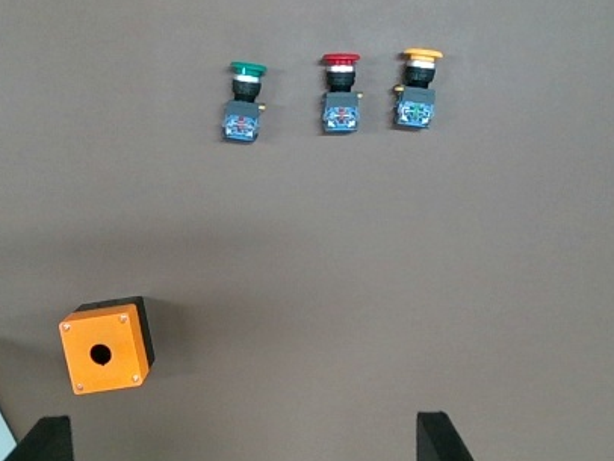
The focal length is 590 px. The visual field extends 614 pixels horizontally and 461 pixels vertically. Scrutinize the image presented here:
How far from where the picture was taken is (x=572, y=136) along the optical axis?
0.625 metres

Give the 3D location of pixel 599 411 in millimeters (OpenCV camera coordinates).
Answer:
(332, 206, 682)

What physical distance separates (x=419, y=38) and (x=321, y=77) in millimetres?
109

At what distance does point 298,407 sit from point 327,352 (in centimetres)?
7.2

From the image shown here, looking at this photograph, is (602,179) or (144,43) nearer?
(144,43)

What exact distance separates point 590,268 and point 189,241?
17.24 inches

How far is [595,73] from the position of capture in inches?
24.16

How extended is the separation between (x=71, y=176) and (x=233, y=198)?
17.5 cm

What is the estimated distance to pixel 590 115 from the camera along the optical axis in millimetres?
621

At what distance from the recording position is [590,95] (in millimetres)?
618

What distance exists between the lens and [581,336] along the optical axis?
665 millimetres

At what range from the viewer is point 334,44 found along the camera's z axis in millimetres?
599

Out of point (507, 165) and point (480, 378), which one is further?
point (480, 378)

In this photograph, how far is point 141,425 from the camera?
664 mm

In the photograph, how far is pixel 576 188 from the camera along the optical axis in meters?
0.635

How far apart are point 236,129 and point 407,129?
7.07 inches

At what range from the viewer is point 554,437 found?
0.686 meters

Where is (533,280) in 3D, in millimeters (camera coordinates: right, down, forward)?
(247, 54, 651)

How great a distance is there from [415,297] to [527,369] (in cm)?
15.4

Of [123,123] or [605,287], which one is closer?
[123,123]

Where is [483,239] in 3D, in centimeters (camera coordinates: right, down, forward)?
(19.0, 0.9, 64.1)
